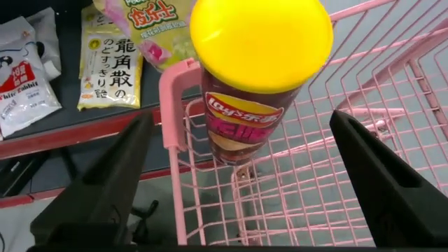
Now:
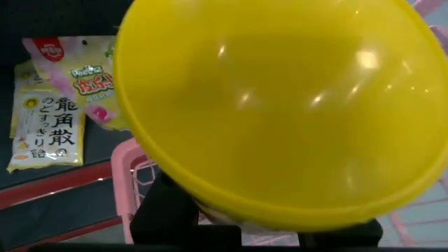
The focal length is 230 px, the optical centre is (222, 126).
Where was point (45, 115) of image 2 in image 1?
[106, 56]
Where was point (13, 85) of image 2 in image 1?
[80, 28]
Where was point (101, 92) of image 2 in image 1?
[155, 26]
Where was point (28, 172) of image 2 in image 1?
[93, 111]
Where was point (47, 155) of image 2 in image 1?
[108, 95]
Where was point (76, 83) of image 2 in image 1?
[130, 14]
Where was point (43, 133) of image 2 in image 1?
[104, 74]
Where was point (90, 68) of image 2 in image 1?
out of view
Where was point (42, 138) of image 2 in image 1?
[104, 78]
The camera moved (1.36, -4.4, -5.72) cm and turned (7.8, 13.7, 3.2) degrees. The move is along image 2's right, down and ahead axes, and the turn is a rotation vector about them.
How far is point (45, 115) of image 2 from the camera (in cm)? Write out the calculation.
Match in image 1: (106, 56)
Lens distortion: small
Corrected for the turn = (106, 56) rotated by (-7.8, -13.7, -3.2) degrees = (28, 89)
Disparity in y = 89 - 115 = -26 px
Pixels from centre = 89 - 126 = -37 px
Depth = (focal length * move down - pixels from centre * move ahead) / disparity = (230 * (-4.4) - (-37) * (-5.72)) / (-26) = (-1012 - 211.64) / (-26) = -1223.64 / (-26) = 47.1 cm
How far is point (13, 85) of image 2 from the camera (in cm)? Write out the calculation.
Match in image 1: (80, 28)
Lens distortion: small
Corrected for the turn = (80, 28) rotated by (-7.8, -13.7, -3.2) degrees = (-6, 58)
Disparity in y = 58 - 85 = -27 px
Pixels from centre = 58 - 126 = -68 px
Depth = (focal length * move down - pixels from centre * move ahead) / disparity = (230 * (-4.4) - (-68) * (-5.72)) / (-27) = (-1012 - 388.96) / (-27) = -1400.96 / (-27) = 51.9 cm
